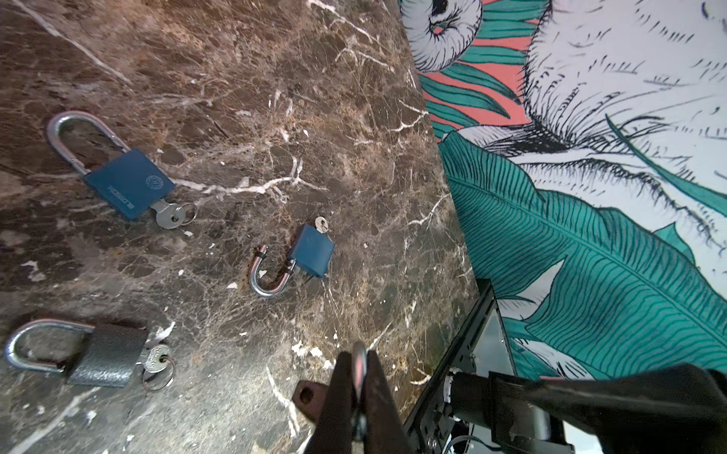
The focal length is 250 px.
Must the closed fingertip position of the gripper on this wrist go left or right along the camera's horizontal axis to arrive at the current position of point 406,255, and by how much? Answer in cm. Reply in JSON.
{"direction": "right", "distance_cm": 8.3}

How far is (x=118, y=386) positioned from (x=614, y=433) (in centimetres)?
28.9

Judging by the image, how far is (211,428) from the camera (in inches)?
7.73

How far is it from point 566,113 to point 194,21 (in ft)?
1.950

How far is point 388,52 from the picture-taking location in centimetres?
48.7

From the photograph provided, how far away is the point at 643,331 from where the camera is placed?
1.588 feet

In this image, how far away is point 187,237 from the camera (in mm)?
206

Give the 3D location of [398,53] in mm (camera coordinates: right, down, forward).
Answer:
(86, -312, 514)

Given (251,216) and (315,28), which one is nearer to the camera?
(251,216)

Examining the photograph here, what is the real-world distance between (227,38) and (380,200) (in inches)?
10.18

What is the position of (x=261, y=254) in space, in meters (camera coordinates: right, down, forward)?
(-0.089, 0.031, 0.240)

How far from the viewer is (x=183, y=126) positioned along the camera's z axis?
0.713ft

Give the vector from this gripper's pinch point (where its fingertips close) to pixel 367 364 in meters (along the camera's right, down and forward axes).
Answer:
(0.004, -0.006, -0.011)

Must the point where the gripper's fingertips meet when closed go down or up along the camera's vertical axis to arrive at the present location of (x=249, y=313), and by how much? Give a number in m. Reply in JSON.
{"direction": "down", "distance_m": 0.029}

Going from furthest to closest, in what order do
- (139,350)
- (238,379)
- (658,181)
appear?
1. (658,181)
2. (238,379)
3. (139,350)

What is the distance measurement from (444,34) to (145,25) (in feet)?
1.889

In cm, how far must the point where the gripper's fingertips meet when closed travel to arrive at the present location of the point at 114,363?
16.4

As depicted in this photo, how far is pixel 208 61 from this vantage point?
241 millimetres

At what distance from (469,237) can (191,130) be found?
62.0cm

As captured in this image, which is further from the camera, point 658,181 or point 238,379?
point 658,181

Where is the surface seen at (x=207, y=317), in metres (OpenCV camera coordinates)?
(-0.120, 0.075, 0.207)

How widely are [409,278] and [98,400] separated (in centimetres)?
35.3

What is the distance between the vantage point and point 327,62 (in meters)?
0.360

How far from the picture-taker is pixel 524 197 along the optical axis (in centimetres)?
55.2

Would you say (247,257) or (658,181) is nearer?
(247,257)

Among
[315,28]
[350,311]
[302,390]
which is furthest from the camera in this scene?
[315,28]

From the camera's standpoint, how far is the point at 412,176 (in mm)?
469
